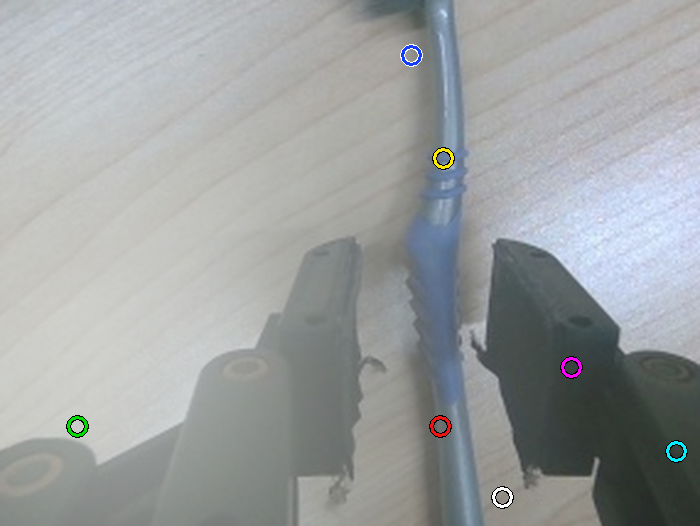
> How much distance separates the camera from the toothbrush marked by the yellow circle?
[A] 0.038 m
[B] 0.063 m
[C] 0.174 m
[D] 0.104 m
D
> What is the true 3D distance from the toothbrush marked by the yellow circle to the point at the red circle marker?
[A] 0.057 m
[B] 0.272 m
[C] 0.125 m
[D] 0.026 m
A
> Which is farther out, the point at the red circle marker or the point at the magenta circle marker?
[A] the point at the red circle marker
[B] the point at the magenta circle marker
A
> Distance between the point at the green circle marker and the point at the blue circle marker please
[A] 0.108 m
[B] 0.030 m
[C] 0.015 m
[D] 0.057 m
A
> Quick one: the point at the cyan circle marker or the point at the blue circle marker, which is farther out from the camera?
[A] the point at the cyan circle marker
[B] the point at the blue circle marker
B
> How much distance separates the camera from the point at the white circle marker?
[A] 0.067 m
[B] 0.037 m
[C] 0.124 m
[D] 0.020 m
C
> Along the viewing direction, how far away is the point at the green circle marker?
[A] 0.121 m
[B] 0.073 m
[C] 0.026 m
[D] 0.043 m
A
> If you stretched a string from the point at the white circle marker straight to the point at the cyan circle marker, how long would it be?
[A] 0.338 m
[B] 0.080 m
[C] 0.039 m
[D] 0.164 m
B
